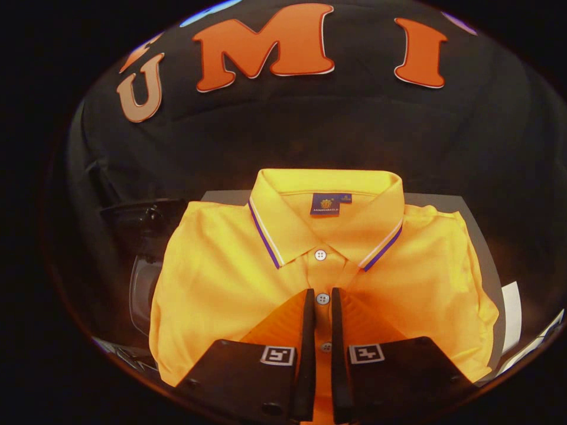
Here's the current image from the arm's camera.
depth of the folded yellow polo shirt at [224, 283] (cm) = 17
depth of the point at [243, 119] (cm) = 49
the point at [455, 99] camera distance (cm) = 28
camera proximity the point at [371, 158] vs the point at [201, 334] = point at [201, 334]
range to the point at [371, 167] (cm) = 57
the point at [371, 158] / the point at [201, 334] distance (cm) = 64
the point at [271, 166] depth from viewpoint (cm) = 62
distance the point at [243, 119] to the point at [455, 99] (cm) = 65
